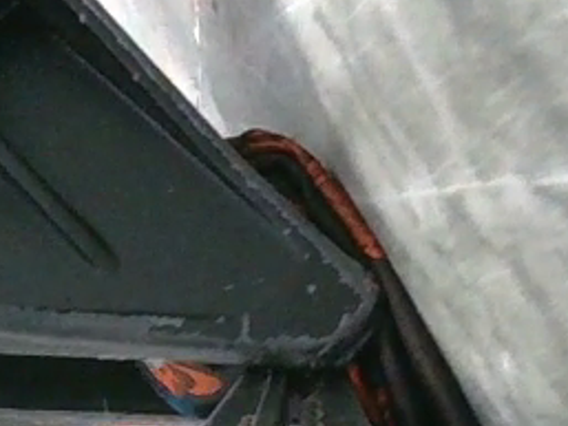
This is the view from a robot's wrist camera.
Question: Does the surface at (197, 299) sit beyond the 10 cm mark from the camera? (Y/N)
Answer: Y

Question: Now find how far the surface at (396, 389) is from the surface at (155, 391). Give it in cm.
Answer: 5.1 cm

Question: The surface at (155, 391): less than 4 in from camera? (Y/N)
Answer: N

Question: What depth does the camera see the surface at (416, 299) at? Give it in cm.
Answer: 12.7 cm

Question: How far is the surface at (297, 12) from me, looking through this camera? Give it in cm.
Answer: 13.3 cm

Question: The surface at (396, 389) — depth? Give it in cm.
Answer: 12.9 cm

